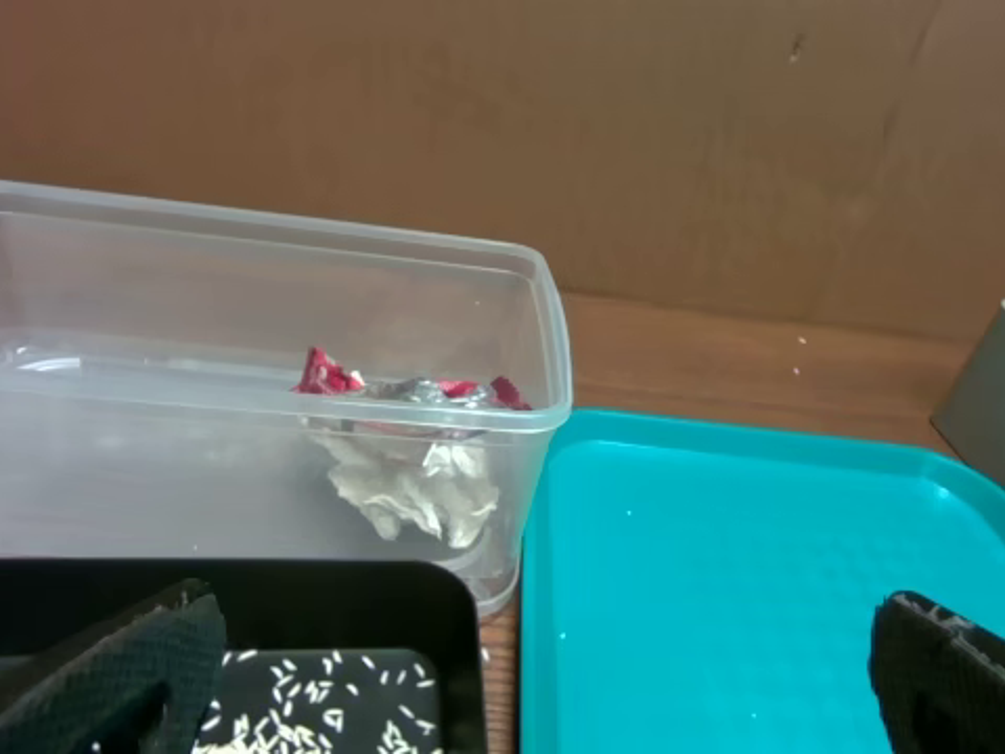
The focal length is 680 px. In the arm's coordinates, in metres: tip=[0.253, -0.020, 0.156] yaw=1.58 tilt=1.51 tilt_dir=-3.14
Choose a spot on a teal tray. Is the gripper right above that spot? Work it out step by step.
Teal tray: pixel (727, 537)
Where the gripper would land: below the image
Gap right in the image: about 0.125 m
Gap up in the image: about 0.212 m
Image right, in the arm's axes = (cos(yaw), sin(yaw)) = (cos(1.58), sin(1.58)) = (-0.009, 1.000)
Image up, in the arm's axes = (-sin(yaw), cos(yaw)) = (-1.000, -0.009)
Move = gap right * image right + gap up * image up = 0.125 * (-0.009, 1.000) + 0.212 * (-1.000, -0.009) = (-0.213, 0.123) m
New position = tip + move = (0.253, -0.020) + (-0.213, 0.123) = (0.040, 0.103) m
Length of the move = sqrt((-0.213)^2 + 0.123^2) = 0.246 m
Lined up (within 0.02 m)? 0.246 >= 0.02, so no
